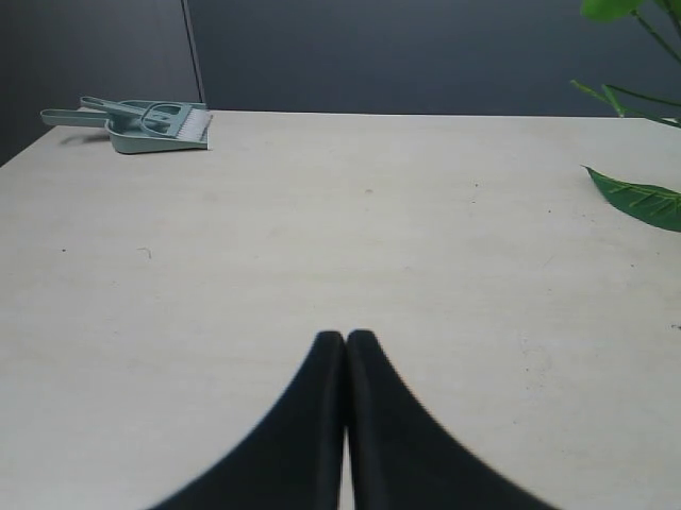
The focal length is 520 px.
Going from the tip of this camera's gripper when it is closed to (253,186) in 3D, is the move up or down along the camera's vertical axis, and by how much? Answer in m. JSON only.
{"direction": "up", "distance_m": 0.078}

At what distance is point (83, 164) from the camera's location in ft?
1.881

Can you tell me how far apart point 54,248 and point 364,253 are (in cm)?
26.1

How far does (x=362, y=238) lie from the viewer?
45.0 centimetres

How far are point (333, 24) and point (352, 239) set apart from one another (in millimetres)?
595

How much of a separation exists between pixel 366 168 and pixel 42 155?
363mm

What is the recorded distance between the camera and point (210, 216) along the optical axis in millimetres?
483

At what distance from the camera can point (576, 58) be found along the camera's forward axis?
899 millimetres

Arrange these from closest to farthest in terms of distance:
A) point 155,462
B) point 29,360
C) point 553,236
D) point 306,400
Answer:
point 306,400 < point 155,462 < point 29,360 < point 553,236

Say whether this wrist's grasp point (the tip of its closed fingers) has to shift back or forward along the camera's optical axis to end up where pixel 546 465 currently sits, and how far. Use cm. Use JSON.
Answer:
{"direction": "forward", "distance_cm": 15.9}

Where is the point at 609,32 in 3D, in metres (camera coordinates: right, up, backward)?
(0.444, 0.329, -0.869)

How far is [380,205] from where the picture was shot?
0.492m

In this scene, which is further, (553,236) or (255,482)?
(553,236)

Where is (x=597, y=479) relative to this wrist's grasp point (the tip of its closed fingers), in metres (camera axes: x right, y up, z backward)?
(0.131, -0.095, -0.152)

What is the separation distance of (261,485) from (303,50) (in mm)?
956

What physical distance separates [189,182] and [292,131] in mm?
155

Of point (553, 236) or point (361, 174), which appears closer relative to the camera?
point (553, 236)

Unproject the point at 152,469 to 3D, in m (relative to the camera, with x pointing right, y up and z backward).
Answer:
(-0.099, -0.126, -0.282)

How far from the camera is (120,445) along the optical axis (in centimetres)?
29.3

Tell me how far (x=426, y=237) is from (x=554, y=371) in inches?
6.15

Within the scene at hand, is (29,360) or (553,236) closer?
(29,360)

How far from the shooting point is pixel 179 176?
545mm

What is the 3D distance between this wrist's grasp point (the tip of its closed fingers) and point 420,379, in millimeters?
220

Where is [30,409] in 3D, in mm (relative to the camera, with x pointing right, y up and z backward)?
(-182, -105, -314)

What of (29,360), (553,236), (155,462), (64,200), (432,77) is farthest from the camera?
(432,77)

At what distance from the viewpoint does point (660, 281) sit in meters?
0.397

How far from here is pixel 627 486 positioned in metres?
0.269
